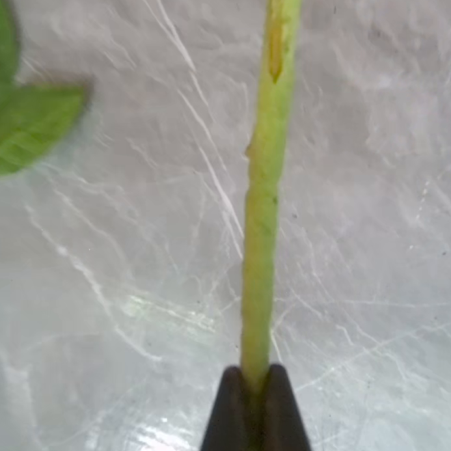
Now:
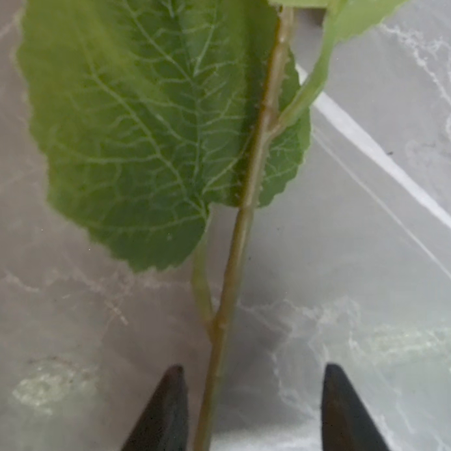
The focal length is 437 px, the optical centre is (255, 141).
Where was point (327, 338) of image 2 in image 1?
out of view
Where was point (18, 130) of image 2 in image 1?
out of view
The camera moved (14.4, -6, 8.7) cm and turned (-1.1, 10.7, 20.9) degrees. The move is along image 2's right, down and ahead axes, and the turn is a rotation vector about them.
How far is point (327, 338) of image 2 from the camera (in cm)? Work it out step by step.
Same point in image 1: out of view, so can't triangulate
Depth by eye ≈ 11.3 cm
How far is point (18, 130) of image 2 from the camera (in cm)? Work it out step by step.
Same point in image 1: out of view, so can't triangulate
Depth by eye ≈ 10.9 cm
